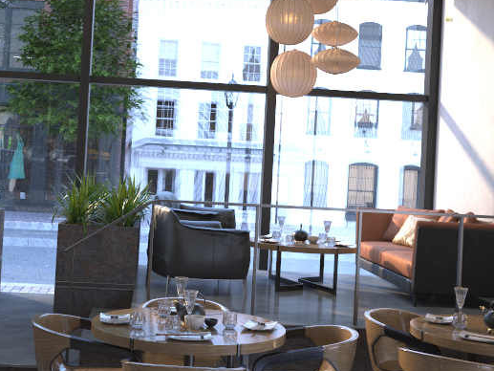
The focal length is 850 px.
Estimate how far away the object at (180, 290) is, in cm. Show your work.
Endpoints: (181, 276), (181, 306)
True size ≈ 18.1 cm
Apparent size = 306 − 276 = 30 px
Depth = focal length × true size / apparent size = 850 × 18.1 / 30 = 512.8 cm
